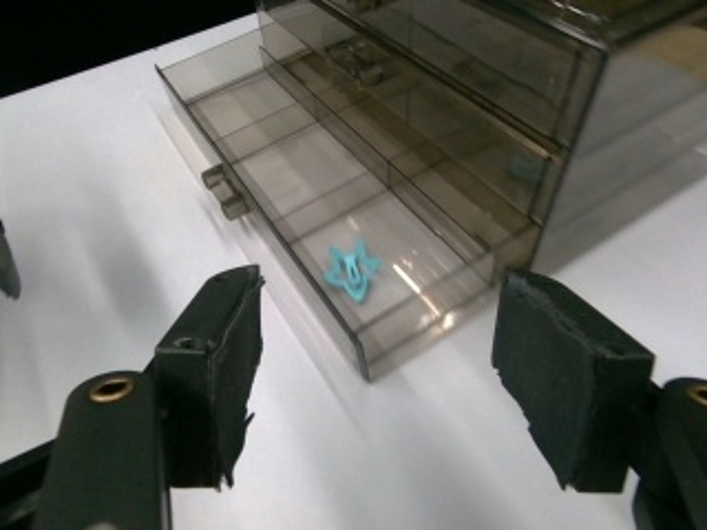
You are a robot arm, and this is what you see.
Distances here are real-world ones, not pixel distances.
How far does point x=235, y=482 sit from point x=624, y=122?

17.3 cm.

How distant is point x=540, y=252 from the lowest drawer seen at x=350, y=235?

8.5 cm.

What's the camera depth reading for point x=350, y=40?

22.5 cm.

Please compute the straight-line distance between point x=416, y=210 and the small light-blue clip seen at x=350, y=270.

4.8 cm.

